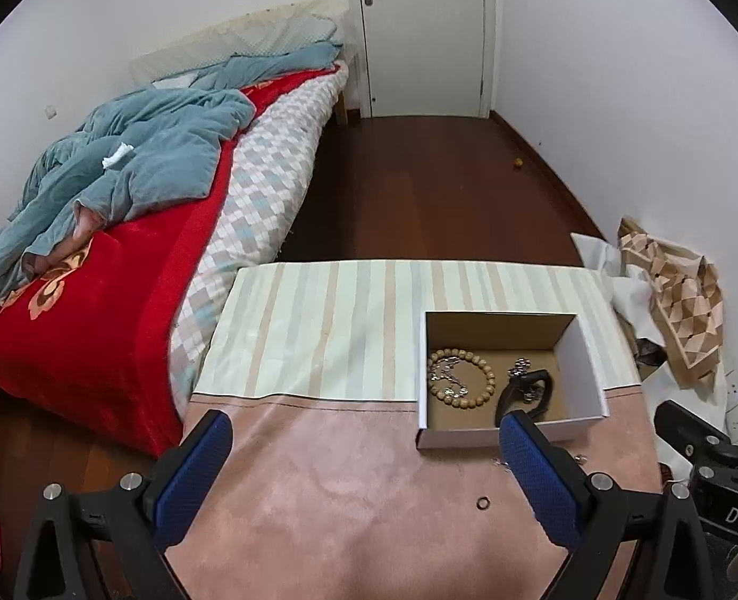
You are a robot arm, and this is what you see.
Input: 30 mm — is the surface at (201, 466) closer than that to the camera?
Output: no
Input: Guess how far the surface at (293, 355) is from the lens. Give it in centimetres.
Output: 35.6
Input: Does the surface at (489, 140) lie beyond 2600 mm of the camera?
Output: no
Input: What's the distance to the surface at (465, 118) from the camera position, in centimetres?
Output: 192.3
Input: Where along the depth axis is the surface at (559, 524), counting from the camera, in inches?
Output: 2.3
